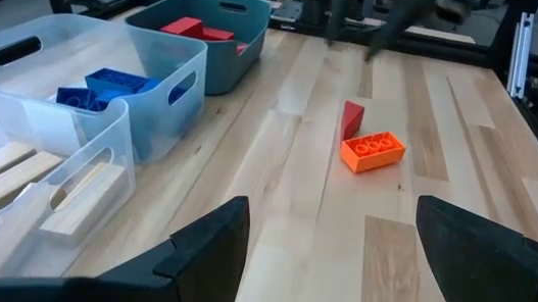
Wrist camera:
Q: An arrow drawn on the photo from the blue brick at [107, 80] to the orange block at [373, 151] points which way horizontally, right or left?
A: Right.
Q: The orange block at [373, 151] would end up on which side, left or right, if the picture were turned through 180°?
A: Left.
